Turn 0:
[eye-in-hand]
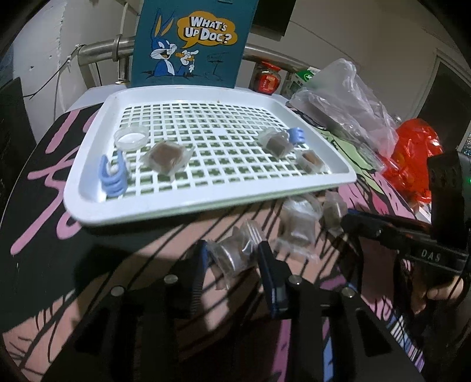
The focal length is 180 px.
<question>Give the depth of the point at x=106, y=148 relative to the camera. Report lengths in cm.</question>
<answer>15.6</answer>
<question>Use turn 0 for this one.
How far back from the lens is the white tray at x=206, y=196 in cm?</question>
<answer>11.5</answer>
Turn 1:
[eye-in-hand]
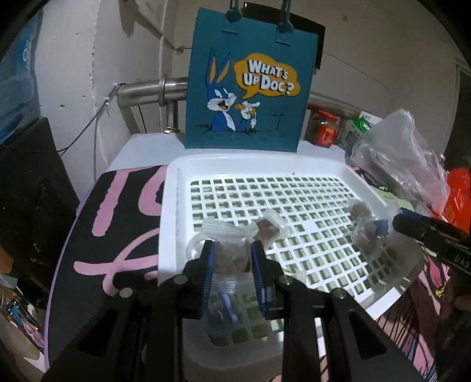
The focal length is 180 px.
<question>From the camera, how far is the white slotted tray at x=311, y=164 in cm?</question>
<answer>29.3</answer>
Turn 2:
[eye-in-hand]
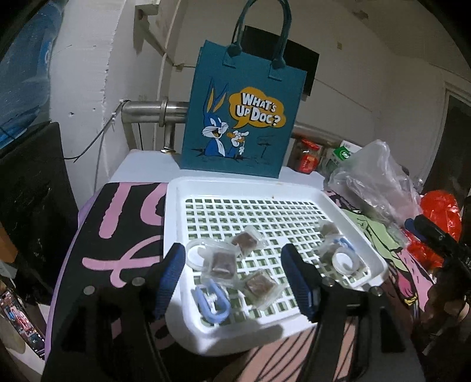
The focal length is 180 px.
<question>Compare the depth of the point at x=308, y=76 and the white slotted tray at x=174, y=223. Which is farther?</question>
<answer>point at x=308, y=76</answer>
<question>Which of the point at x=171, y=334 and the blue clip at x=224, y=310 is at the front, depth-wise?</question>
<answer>point at x=171, y=334</answer>
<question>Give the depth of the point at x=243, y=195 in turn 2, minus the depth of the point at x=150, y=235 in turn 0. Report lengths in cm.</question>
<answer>20.2</answer>
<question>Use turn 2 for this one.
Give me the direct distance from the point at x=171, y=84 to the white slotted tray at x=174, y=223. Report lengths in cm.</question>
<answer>144.2</answer>
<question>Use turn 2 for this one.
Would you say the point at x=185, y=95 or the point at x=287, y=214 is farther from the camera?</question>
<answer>point at x=185, y=95</answer>
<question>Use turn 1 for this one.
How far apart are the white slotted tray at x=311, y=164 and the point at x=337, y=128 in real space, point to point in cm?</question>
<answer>26.5</answer>
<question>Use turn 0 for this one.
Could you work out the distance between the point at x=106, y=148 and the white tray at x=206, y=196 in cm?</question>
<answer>13.8</answer>
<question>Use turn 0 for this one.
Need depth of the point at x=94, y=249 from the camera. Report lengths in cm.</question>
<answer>10.3</answer>
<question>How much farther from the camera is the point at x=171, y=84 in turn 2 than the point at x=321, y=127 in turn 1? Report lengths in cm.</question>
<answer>75.8</answer>
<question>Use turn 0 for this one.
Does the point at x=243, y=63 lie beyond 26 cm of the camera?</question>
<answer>yes</answer>
